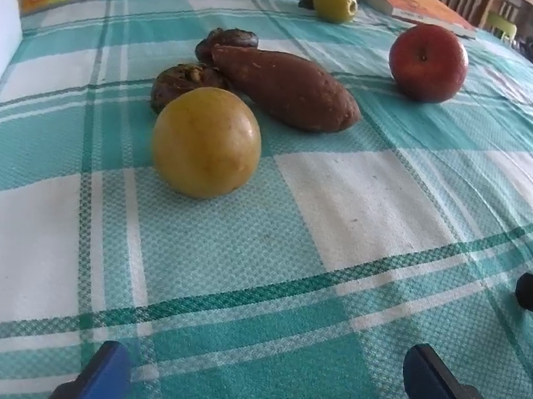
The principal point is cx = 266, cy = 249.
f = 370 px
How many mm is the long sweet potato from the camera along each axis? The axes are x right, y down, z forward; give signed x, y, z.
(15, -88, 190)
